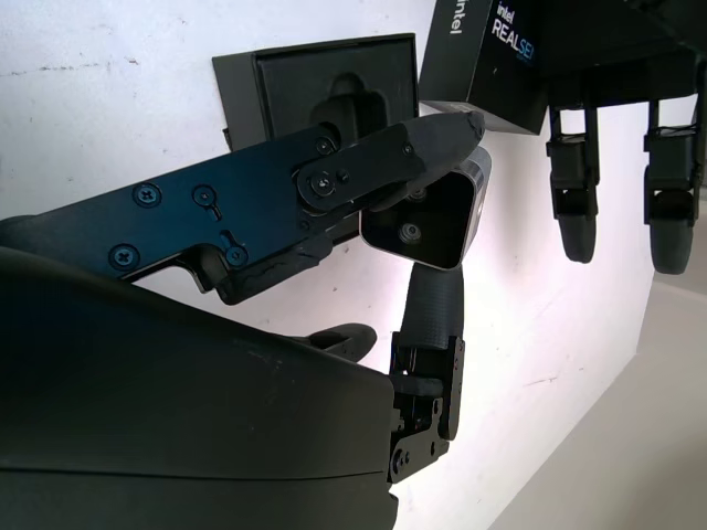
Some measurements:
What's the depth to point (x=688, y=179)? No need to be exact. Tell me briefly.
It's about 0.22 meters away.
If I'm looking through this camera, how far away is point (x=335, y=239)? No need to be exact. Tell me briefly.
Roughly 0.21 meters from the viewpoint.
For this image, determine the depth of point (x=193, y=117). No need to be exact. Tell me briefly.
It's about 0.18 meters away.
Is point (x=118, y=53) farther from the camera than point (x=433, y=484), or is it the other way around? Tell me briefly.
Point (x=433, y=484) sits farther back.
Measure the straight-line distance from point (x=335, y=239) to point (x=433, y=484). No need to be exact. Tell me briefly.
Roughly 0.35 meters in a straight line.
